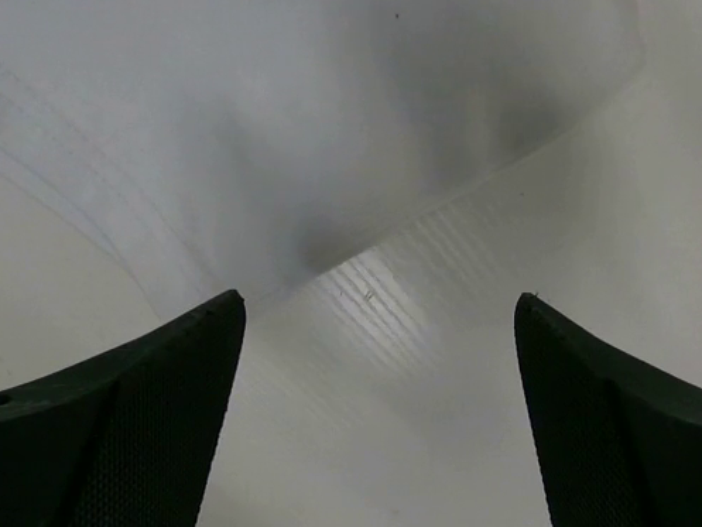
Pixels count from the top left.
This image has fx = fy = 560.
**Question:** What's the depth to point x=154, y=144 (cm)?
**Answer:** 18.0 centimeters.

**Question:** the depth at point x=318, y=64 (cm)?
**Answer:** 16.4 centimeters.

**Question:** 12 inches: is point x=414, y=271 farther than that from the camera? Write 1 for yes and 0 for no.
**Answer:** 0

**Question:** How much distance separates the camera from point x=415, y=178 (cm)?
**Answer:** 18.5 centimeters.

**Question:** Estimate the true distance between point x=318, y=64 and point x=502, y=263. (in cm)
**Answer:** 9.8 centimeters.

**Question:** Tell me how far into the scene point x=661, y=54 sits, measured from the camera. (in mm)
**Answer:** 160 millimeters.

